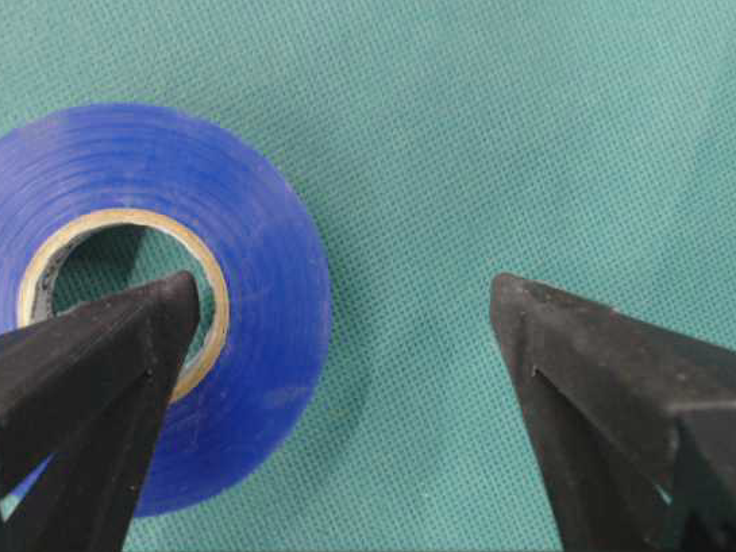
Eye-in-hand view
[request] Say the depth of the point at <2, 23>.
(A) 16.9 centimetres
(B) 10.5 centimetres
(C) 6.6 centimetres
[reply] A
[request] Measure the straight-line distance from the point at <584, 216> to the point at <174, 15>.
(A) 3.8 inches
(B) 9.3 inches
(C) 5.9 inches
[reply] A
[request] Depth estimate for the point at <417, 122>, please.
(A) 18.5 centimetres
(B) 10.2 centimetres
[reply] A
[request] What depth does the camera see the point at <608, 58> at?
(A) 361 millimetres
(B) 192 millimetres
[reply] B
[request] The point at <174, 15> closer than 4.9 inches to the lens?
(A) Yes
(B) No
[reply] B
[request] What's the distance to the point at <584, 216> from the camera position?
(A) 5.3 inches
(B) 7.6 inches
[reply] B
